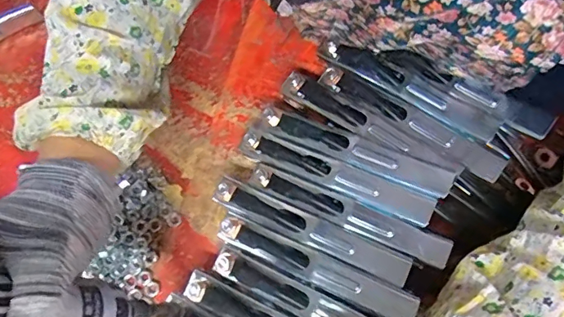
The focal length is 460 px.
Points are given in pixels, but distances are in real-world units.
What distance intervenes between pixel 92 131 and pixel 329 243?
18.5 cm

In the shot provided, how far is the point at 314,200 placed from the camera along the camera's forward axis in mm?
368

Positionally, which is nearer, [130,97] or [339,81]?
[130,97]

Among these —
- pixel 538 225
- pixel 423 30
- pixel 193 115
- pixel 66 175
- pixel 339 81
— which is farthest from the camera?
pixel 193 115

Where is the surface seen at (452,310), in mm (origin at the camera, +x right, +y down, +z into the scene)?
(103, 92, 282)

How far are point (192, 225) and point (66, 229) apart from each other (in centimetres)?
18.8

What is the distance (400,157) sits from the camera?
1.149 feet

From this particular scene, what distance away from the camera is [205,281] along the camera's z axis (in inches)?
14.50

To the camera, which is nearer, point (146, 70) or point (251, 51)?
point (146, 70)

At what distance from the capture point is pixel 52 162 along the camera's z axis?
10.07 inches

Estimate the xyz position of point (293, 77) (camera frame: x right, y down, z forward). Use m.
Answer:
(0.010, -0.069, 0.395)

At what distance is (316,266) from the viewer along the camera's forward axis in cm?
34.4

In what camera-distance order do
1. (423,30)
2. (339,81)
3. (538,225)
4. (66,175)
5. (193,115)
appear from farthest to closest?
(193,115) > (339,81) > (538,225) > (423,30) > (66,175)

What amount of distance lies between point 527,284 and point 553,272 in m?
0.016

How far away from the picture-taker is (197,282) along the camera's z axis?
367mm

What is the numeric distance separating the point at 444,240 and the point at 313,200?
0.101 m

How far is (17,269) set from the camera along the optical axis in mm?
215

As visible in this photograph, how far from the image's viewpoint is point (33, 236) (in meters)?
0.225

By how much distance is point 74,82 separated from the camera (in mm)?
283

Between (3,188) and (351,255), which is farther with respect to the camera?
(3,188)

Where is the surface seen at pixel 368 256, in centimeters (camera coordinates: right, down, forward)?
(6.3, 7.2, 34.2)

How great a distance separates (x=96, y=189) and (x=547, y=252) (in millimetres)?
272

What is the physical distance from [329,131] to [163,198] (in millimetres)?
163
